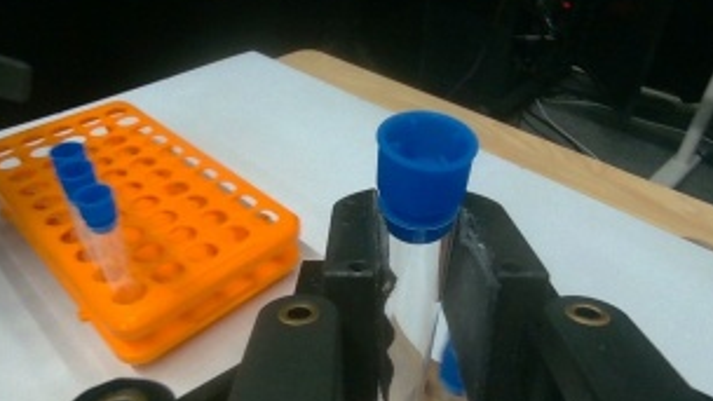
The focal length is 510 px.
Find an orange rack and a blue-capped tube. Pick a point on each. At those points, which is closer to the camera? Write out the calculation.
Orange rack: at (209, 235), depth ≈ 30.5 cm
Blue-capped tube: at (428, 144), depth ≈ 7.9 cm
Compare the depths: 7.9 < 30.5
Answer: blue-capped tube
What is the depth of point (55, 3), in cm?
100.8
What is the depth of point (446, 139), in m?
0.078
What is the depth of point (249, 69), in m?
0.620
